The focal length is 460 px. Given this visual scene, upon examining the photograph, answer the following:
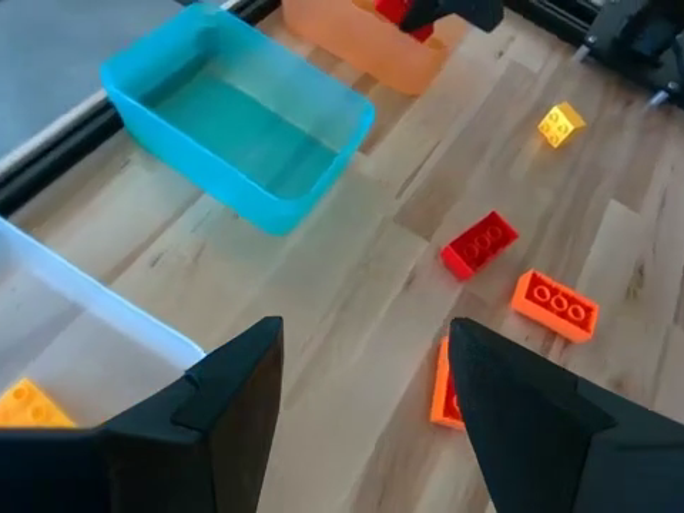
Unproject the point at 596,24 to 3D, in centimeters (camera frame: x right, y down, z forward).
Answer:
(31.6, -28.8, 57.8)

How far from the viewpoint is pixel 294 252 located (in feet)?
1.244

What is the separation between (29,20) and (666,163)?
184.7 cm

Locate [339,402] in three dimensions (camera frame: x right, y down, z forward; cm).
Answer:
(-0.2, 10.6, 33.3)

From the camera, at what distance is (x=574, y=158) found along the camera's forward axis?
49.8 centimetres

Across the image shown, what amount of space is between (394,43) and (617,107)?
30.1 cm

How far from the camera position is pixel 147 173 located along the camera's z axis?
0.383 meters

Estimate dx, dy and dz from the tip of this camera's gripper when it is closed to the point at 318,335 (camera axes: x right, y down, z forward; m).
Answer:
(-0.026, 0.040, 0.242)

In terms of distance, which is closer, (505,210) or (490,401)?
(490,401)

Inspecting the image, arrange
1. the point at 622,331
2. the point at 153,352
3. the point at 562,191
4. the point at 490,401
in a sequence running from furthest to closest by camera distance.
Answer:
the point at 562,191, the point at 622,331, the point at 153,352, the point at 490,401

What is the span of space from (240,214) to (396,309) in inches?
5.96

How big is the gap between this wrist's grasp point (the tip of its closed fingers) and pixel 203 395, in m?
0.051

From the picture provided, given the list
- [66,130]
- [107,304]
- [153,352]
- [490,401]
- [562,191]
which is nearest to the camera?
[490,401]

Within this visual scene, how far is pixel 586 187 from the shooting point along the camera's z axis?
0.482 metres

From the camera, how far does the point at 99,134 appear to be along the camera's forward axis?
380 millimetres

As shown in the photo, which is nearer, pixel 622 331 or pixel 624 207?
pixel 622 331

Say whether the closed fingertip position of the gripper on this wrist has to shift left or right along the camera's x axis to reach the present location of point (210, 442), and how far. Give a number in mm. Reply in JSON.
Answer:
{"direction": "left", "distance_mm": 24}

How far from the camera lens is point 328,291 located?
370 mm

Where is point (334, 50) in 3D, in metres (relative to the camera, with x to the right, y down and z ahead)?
(-0.009, -0.218, 0.488)

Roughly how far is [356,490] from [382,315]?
129 millimetres

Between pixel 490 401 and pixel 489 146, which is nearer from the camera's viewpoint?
pixel 490 401

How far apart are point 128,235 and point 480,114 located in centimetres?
37.2

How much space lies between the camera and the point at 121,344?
0.318 metres

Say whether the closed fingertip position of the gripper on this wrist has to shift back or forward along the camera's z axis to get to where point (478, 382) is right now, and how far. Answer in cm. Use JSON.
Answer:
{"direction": "back", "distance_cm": 1.9}

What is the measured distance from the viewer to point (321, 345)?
349 mm

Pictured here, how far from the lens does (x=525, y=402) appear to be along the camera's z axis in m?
0.074

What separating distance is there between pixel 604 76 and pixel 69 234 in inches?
24.26
